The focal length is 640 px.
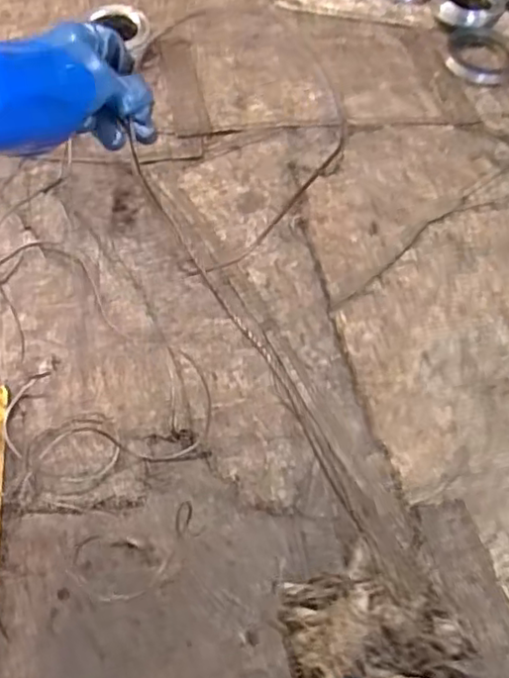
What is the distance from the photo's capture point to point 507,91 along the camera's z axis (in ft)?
4.46

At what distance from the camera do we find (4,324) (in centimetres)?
92.5

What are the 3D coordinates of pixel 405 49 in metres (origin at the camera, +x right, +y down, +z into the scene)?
(0.320, -0.626, 1.378)

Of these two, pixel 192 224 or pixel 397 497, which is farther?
pixel 192 224

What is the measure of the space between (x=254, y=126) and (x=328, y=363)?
506 mm

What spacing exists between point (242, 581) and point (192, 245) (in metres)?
0.53

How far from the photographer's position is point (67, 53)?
0.43 m

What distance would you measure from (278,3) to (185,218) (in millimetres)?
659

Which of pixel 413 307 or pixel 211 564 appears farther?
pixel 413 307

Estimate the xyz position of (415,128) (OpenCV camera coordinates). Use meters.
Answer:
(0.313, -0.421, 1.278)

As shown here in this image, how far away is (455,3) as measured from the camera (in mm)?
1437

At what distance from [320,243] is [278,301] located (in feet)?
0.44

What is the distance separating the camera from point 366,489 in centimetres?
90.6

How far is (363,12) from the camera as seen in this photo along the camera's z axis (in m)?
1.45

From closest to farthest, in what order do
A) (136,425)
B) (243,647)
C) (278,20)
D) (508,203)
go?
1. (243,647)
2. (136,425)
3. (508,203)
4. (278,20)

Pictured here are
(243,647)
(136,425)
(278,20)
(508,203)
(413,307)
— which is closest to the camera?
(243,647)

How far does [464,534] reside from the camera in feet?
2.92

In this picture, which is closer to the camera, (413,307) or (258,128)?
(413,307)

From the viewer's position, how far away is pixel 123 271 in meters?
1.01

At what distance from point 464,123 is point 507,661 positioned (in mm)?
945

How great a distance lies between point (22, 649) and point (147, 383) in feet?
1.20

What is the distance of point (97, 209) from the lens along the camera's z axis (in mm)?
1062

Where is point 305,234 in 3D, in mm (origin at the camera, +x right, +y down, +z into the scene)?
(84, -184, 1106)
